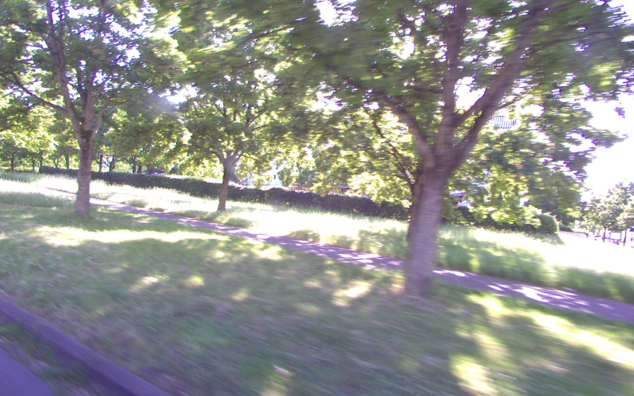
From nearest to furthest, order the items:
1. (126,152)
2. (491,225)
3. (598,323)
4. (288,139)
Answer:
1. (598,323)
2. (288,139)
3. (126,152)
4. (491,225)

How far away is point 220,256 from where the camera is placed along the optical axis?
7446 mm

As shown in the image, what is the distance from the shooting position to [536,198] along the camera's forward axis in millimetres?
11406

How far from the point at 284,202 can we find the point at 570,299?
32.6 m

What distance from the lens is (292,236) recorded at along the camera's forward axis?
13.4 m

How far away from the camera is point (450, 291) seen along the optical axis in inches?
256

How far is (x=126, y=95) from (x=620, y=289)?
541 inches

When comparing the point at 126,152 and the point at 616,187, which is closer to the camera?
the point at 126,152

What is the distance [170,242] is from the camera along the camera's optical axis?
8323mm

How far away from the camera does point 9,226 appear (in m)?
7.81

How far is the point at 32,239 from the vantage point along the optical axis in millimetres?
6691

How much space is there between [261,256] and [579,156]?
11006 mm

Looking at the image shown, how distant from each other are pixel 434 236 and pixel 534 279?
4.55 metres

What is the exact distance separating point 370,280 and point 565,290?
4627 millimetres

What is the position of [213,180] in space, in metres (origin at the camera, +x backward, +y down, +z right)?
(-45.88, -2.12, -13.24)

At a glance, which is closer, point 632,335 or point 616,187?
point 632,335

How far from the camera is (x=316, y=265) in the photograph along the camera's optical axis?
7574 millimetres

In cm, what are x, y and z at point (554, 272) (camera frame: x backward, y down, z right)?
(-853, 173, 570)

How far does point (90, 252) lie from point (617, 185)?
67150 mm

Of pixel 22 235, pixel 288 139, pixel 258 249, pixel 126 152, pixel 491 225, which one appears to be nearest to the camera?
pixel 22 235

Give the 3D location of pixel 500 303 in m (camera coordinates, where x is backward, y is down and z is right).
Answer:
(-5.97, 1.72, 3.09)

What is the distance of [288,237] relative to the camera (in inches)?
510

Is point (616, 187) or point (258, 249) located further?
point (616, 187)
